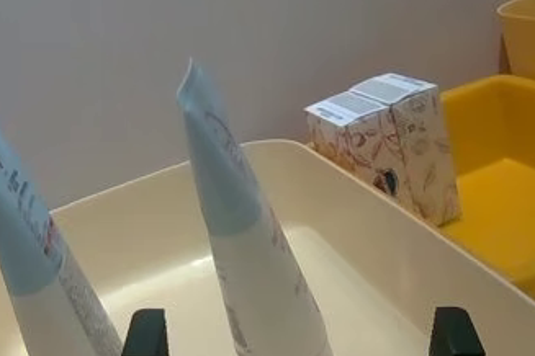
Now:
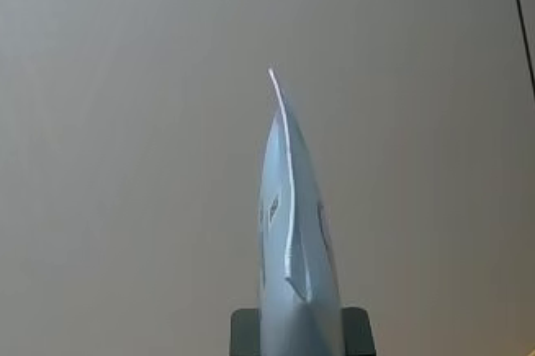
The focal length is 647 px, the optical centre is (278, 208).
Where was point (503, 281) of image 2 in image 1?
out of view
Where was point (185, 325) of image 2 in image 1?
out of view
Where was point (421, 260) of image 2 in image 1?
out of view
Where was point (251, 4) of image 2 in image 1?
out of view
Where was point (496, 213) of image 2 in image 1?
out of view
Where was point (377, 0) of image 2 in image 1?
out of view
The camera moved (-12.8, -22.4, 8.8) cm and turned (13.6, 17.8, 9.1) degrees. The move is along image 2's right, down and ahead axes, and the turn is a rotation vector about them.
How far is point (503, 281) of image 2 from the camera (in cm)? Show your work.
In image 1: out of view, so can't triangulate
Depth ≈ 51.7 cm
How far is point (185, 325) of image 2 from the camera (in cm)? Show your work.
In image 1: out of view, so can't triangulate
Depth ≈ 34.6 cm
